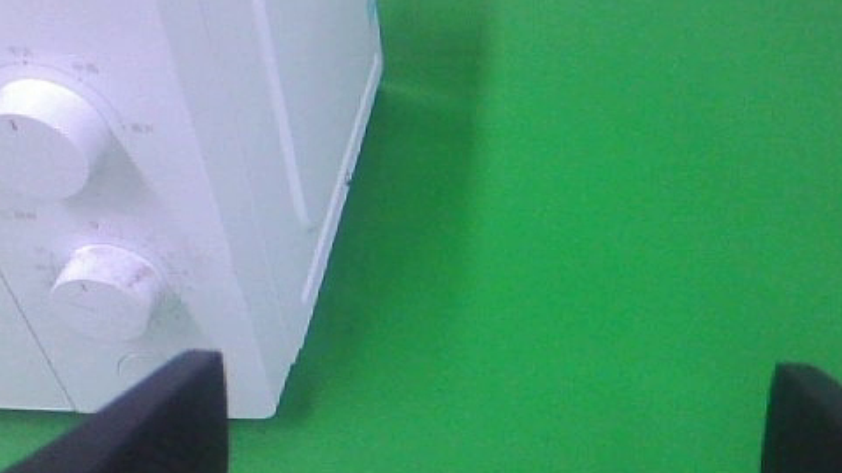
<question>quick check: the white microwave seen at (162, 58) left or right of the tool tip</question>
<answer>left</answer>
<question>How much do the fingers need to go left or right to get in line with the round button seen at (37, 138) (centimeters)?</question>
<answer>14.1 cm left</answer>
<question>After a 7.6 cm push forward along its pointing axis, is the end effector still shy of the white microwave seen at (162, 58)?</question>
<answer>yes</answer>
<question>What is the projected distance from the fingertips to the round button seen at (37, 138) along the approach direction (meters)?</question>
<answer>0.164 m</answer>
